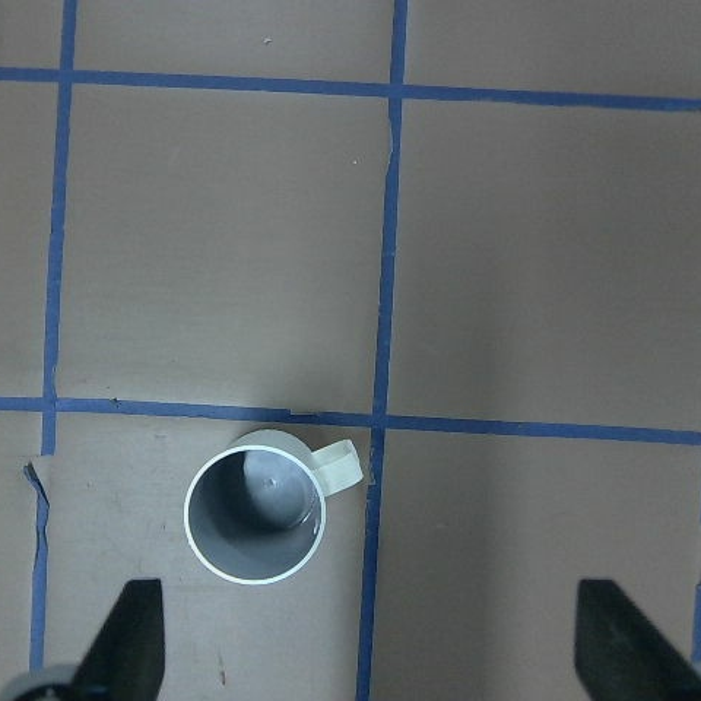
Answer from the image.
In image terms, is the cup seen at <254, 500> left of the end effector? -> Yes.
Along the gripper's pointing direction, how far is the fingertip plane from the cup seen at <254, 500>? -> The cup seen at <254, 500> is 12.9 inches ahead.
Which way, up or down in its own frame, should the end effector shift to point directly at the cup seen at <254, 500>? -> Move the gripper down.
